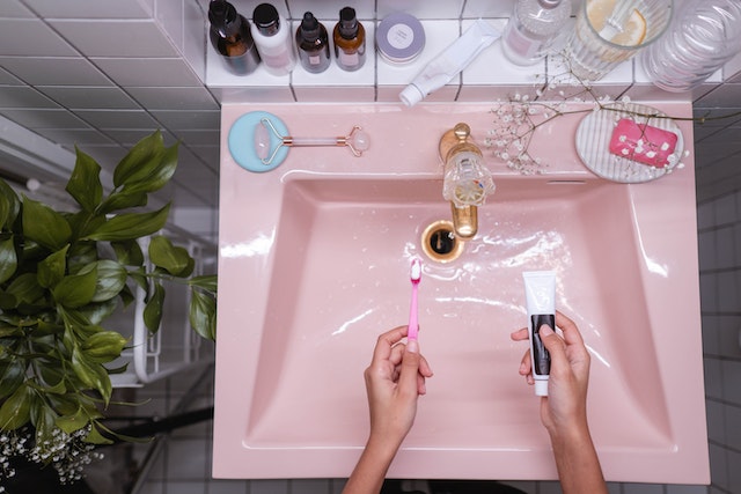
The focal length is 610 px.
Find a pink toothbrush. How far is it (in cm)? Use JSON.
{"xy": [413, 307], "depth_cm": 68.1}
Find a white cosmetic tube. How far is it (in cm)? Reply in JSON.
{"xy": [537, 319], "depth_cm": 68.4}
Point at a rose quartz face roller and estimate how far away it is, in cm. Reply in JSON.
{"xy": [270, 153], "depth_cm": 76.5}
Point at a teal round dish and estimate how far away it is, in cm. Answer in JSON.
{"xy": [248, 141], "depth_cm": 76.9}
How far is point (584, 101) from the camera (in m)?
0.77
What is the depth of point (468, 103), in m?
0.78
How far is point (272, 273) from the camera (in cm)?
76.4
